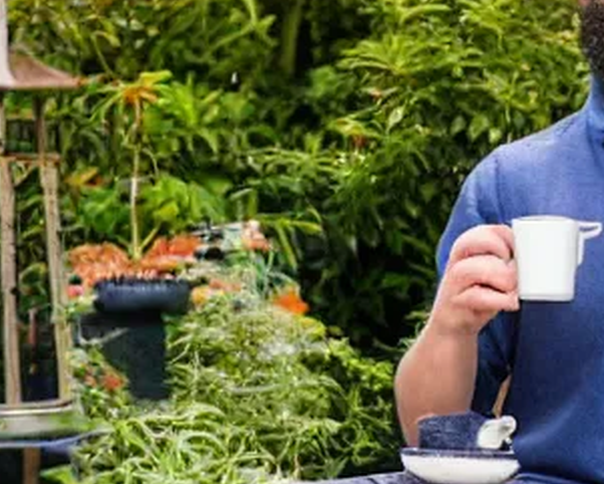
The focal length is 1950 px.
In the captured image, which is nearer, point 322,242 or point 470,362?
point 470,362

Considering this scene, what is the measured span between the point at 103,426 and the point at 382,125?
1.78 metres

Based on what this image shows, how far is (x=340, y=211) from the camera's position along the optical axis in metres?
5.25

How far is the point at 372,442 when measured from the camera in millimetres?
4721

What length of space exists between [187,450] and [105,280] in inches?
44.8

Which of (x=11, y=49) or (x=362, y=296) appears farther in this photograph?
(x=362, y=296)

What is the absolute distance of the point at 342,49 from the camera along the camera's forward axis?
583cm

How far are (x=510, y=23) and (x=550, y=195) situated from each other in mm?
1626

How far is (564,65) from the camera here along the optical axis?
16.6ft

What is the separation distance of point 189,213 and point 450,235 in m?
1.69

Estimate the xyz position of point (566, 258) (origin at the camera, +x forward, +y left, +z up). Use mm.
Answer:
(3145, -429, -26)

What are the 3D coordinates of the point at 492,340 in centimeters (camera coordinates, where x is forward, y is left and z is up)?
(359, -35, -18)

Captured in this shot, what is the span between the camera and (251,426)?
14.0 feet

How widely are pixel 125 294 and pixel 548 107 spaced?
128cm

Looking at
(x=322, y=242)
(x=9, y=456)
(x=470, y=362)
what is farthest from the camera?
(x=322, y=242)

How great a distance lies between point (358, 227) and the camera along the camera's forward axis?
5.19 metres

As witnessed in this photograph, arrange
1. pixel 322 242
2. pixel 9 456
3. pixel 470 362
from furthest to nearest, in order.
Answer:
pixel 322 242, pixel 9 456, pixel 470 362

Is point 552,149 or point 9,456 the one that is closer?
point 552,149

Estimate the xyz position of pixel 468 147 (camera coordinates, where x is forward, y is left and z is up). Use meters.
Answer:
(5.07, -0.43, 0.25)

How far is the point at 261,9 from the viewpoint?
607 centimetres

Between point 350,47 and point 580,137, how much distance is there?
94.4 inches

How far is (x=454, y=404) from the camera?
347cm

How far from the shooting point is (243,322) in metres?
4.50
